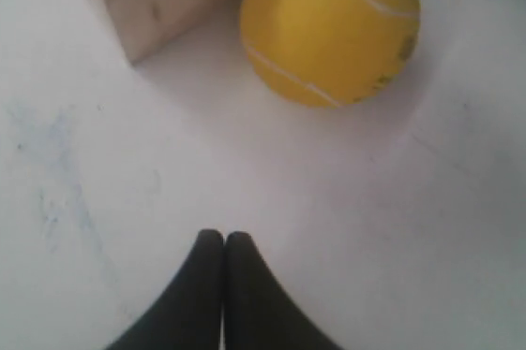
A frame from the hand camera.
How far are the pincers' tips from the yellow tennis ball? In m, please. ~0.079 m
